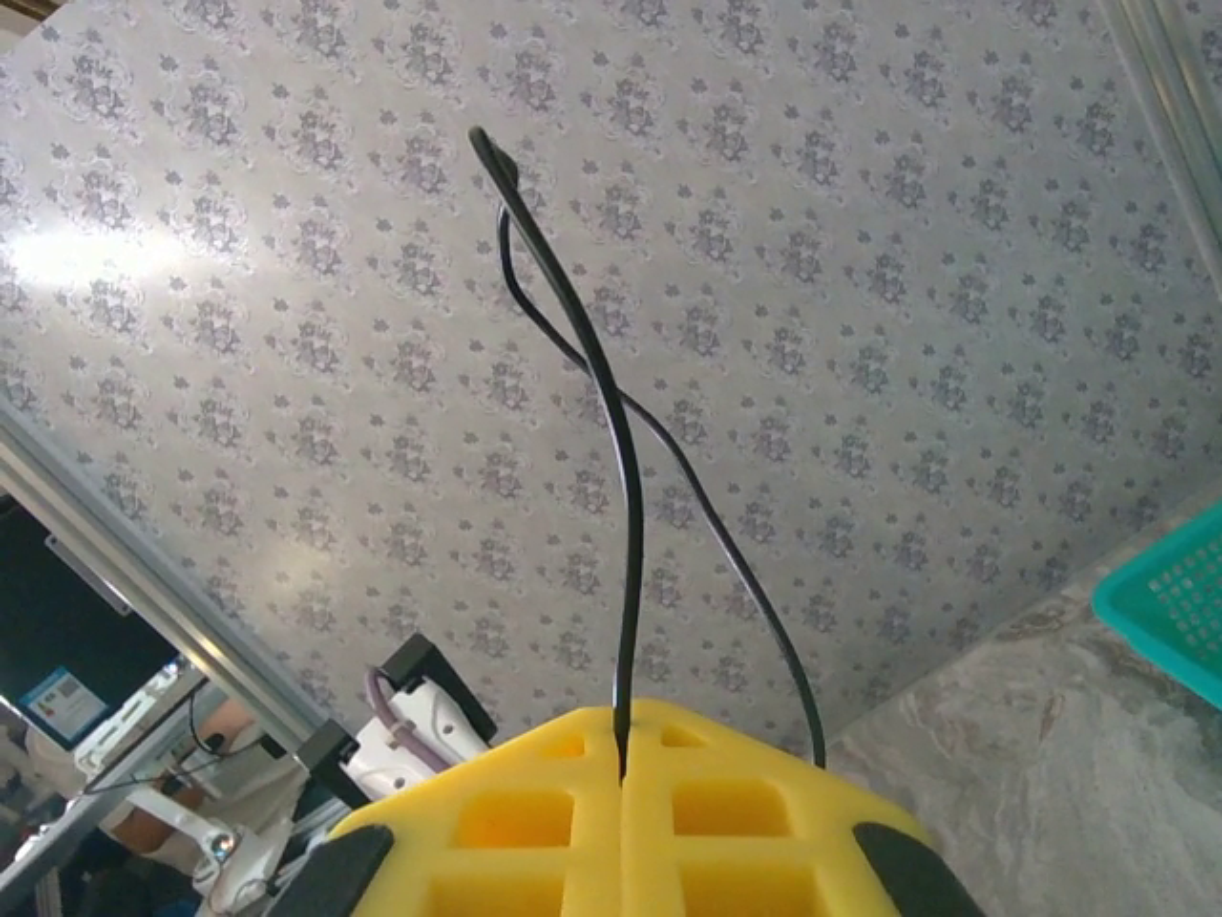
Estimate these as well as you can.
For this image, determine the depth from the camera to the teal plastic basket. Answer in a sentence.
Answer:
The estimated depth of the teal plastic basket from the camera is 57.7 cm.
